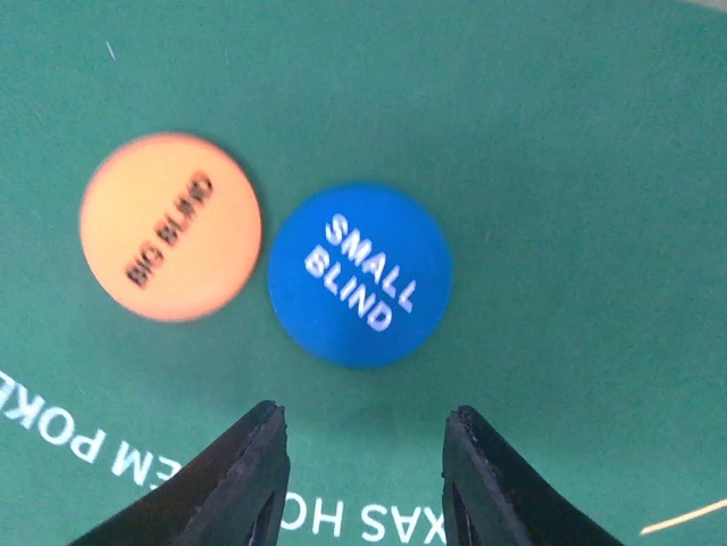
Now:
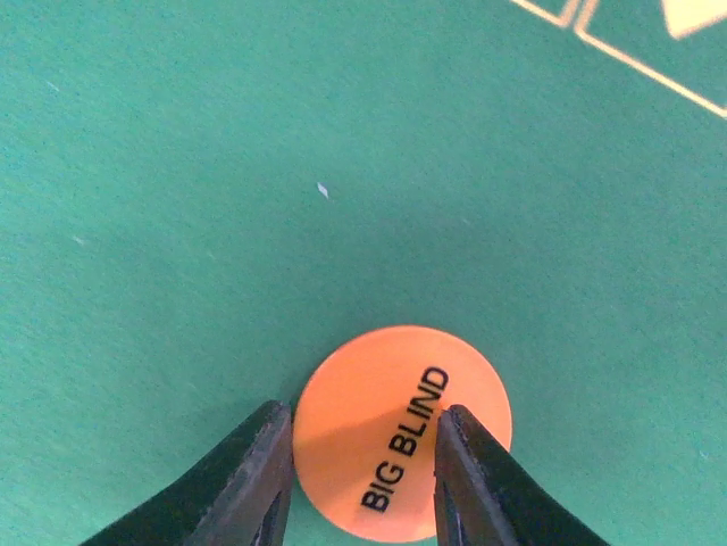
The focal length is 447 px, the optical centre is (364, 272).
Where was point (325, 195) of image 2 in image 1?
[115, 55]
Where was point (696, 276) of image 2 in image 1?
[444, 73]
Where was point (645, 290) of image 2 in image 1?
[397, 91]
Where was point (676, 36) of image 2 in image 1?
out of view
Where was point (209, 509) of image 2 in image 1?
on the gripper
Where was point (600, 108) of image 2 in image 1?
out of view
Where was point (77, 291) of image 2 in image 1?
out of view
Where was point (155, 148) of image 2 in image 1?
out of view
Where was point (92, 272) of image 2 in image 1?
out of view
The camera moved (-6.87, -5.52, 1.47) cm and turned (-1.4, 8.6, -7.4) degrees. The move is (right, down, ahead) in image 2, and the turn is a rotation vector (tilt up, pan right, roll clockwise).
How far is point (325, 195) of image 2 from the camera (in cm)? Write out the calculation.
In image 1: (115, 55)
Lens distortion: small
With the camera's turn undone = (115, 55) rotated by (1.4, -8.6, 7.4) degrees = (50, -20)
Shift in x = 50 − 325 = -275 px
Pixels from centre = 50 − 364 = -314 px
Depth = (focal length × move right − pixels from centre × move ahead) / shift = (447 × (-6.87) − (-314) × 1.47) / (-275) = (-3070.89 − (-461.58)) / (-275) = -2609.31 / (-275) = 9.5 cm
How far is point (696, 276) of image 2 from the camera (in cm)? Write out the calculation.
In image 1: (444, 73)
Lens distortion: small
With the camera's turn undone = (444, 73) rotated by (1.4, -8.6, 7.4) degrees = (402, 71)
Shift in x = 402 − 696 = -294 px
Pixels from centre = 402 − 364 = 38 px
Depth = (focal length × move right − pixels from centre × move ahead) / shift = (447 × (-6.87) − 38 × 1.47) / (-294) = (-3070.89 − 55.86) / (-294) = -3126.75 / (-294) = 10.6 cm
